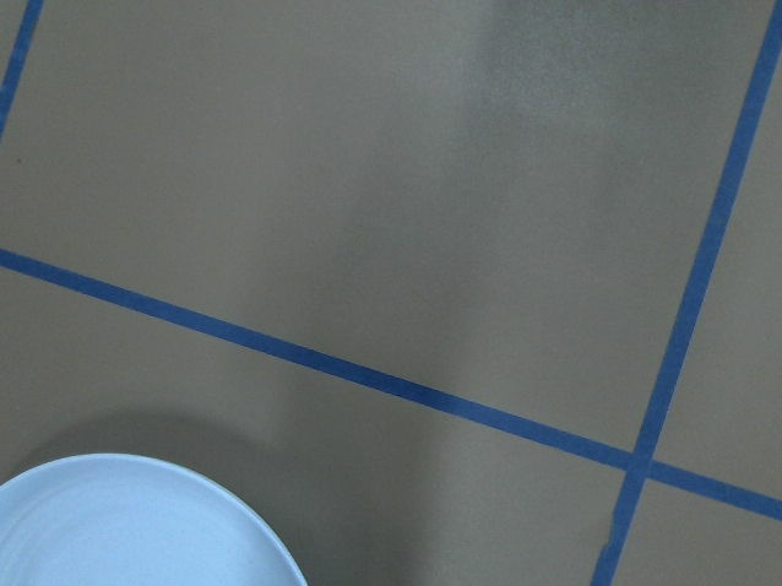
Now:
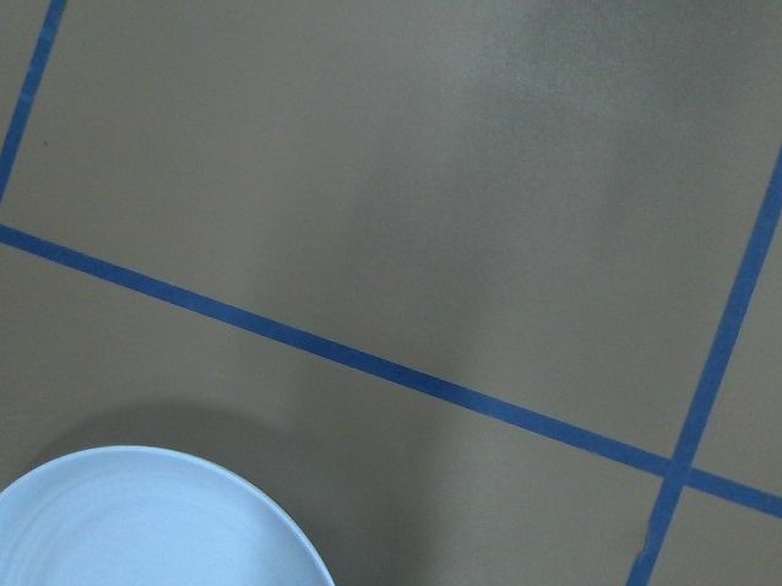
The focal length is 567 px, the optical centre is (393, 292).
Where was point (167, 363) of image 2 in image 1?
[143, 373]
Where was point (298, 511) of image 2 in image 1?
[275, 514]
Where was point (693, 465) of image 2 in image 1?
[654, 457]
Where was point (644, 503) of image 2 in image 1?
[608, 495]
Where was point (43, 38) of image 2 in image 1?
[15, 58]
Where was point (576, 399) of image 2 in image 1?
[541, 396]
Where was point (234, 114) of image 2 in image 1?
[203, 128]
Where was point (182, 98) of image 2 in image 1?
[152, 114]
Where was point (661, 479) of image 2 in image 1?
[623, 473]
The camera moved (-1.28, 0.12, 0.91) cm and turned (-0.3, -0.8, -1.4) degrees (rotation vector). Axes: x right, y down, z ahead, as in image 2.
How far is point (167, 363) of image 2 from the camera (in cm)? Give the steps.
Match in image 1: (143, 373)
Lens distortion: small
Corrected for the turn = (143, 373) rotated by (0.3, 0.8, 1.4) degrees = (151, 364)
Disparity in x = 151 - 167 = -16 px
Pixels from centre = 151 - 393 = -242 px
Depth = (focal length * move right - pixels from centre * move ahead) / disparity = (567 * (-1.28) - (-242) * 0.91) / (-16) = (-725.76 - (-220.22)) / (-16) = -505.54 / (-16) = 31.6 cm
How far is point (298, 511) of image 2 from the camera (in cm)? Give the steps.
Match in image 1: (275, 514)
Lens distortion: small
Corrected for the turn = (275, 514) rotated by (0.3, 0.8, 1.4) degrees = (278, 507)
Disparity in x = 278 - 298 = -20 px
Pixels from centre = 278 - 393 = -115 px
Depth = (focal length * move right - pixels from centre * move ahead) / disparity = (567 * (-1.28) - (-115) * 0.91) / (-20) = (-725.76 - (-104.65)) / (-20) = -621.11 / (-20) = 31.1 cm
